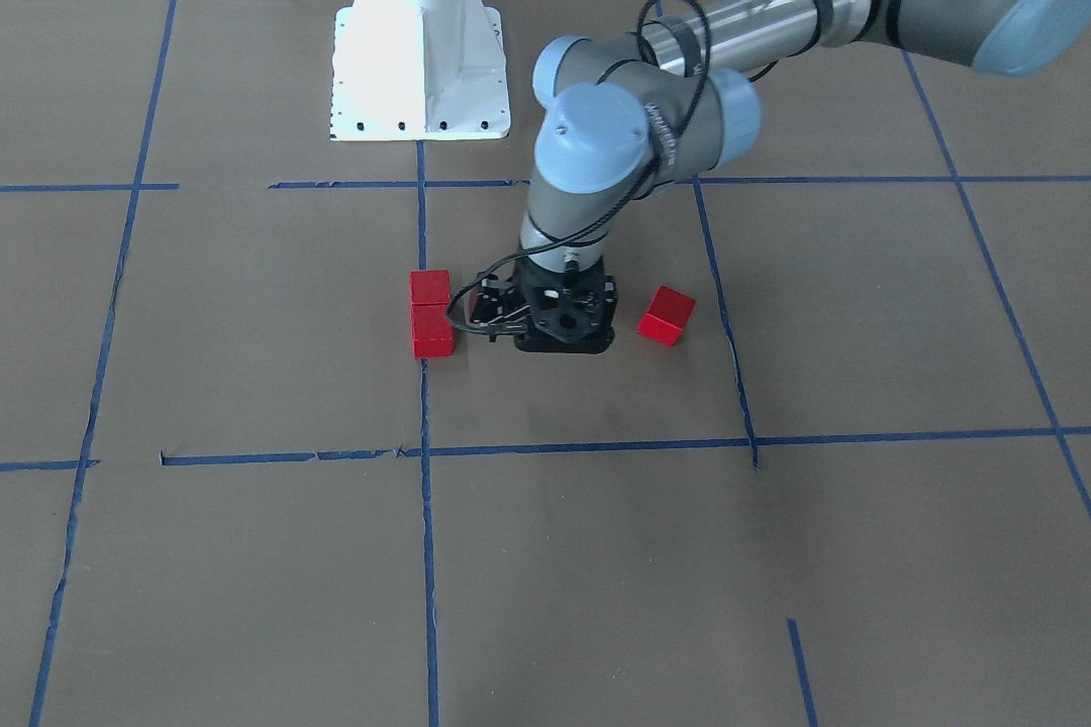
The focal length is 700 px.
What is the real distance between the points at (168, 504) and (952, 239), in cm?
111.0
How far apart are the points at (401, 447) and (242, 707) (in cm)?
31.9
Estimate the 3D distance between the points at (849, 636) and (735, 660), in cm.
13.3
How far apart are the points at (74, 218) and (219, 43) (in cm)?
36.3
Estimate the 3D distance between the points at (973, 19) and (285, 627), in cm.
91.1
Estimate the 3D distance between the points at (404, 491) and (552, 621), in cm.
22.0
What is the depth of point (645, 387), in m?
0.88
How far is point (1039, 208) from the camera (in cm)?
102.8
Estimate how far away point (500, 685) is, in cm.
73.3
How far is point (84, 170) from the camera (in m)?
0.98
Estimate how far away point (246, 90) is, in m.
1.05
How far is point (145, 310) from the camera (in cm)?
89.5
